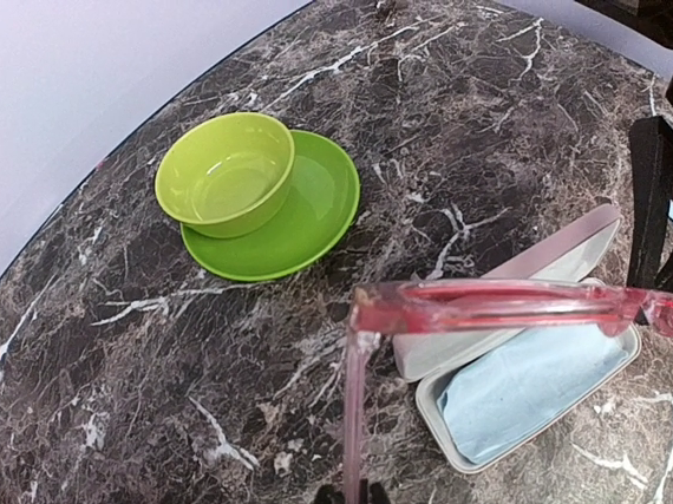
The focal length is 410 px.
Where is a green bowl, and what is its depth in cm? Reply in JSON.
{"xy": [226, 171], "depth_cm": 33.4}
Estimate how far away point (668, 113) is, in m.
0.34
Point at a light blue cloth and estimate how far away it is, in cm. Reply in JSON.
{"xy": [530, 384], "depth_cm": 24.4}
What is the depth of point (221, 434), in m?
0.26
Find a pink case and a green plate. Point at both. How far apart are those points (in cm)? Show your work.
Pink case: pixel (430, 413), depth ≈ 23.9 cm
Green plate: pixel (318, 213), depth ≈ 31.6 cm
Offset in the image plane ≈ 15.5 cm
Depth offset = 31.6 - 23.9 = 7.7 cm
Distance = sqrt(offset in the image plane^2 + depth offset^2) = sqrt(15.5^2 + 7.7^2) = 17.3 cm
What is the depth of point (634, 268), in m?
0.12
